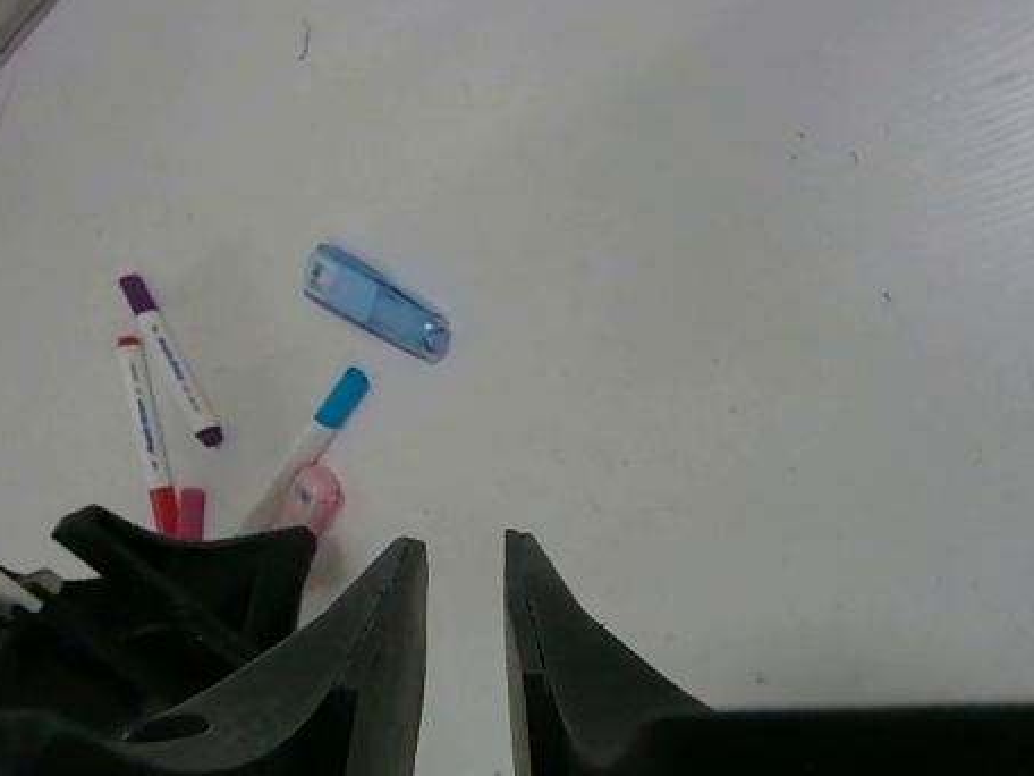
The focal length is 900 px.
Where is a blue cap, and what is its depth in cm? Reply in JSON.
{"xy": [343, 398], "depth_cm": 40.8}
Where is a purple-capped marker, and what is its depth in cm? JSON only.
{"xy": [157, 334], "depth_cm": 50.1}
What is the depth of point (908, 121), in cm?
26.3
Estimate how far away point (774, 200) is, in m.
0.288
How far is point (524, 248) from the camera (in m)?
0.350
